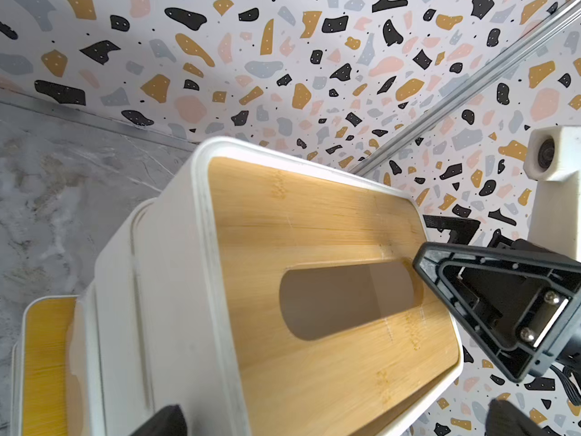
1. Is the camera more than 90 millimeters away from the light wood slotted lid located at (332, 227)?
yes
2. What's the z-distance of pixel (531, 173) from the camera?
around 179 millimeters
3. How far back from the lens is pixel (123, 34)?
around 464 millimeters
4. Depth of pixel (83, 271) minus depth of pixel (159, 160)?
around -146 millimeters
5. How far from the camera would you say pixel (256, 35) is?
around 505 millimeters
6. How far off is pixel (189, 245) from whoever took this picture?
around 106 millimeters
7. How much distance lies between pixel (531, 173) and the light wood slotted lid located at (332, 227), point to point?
around 142 millimeters
